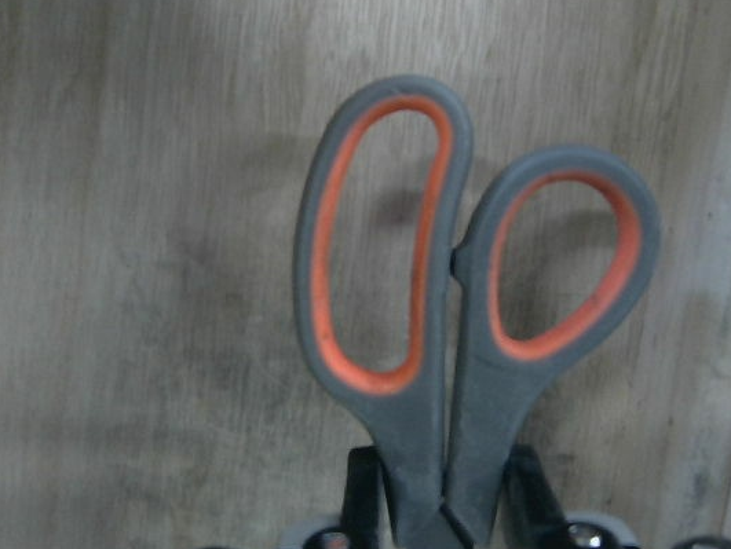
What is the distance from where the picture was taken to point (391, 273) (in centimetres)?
17.6

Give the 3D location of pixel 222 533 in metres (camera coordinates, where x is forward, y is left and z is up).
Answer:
(0.186, 0.041, -0.074)

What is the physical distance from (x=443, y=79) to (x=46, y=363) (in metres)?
0.133

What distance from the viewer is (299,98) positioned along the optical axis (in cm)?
16.9

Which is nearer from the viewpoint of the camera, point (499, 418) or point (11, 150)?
point (499, 418)

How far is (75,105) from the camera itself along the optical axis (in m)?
0.169

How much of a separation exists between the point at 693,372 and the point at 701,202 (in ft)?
0.141

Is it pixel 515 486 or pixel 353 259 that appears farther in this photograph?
pixel 353 259

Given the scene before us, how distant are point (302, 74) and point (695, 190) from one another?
4.21 inches

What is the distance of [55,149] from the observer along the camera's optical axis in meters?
0.170

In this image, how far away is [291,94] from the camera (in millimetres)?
169

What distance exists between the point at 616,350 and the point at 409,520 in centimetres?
7.8

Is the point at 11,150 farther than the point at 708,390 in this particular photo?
Yes

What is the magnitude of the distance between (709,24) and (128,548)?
0.702 ft

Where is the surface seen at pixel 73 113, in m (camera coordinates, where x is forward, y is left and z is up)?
(0.169, 0.076, 0.042)

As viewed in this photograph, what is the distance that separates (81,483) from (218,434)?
0.041 metres

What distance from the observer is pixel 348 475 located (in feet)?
0.477

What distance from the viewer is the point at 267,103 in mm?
169

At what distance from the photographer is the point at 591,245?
0.577 ft

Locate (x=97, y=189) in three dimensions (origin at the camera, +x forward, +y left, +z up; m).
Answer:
(0.172, 0.071, 0.023)

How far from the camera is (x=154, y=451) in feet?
0.599
